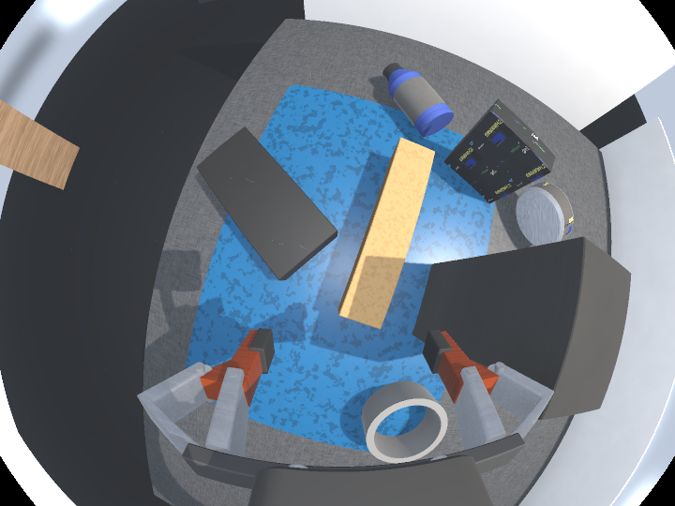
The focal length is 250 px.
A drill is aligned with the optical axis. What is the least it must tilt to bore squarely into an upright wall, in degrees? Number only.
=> 84
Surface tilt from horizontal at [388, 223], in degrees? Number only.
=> 0
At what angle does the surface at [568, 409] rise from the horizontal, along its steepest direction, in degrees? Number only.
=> 0
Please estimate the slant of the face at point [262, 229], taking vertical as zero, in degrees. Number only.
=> 90
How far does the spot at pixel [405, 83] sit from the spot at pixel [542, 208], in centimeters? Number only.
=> 22.9
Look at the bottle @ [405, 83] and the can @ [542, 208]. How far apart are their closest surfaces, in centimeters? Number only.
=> 13.1
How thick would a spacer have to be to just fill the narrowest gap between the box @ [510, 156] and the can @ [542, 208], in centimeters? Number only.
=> 2.2
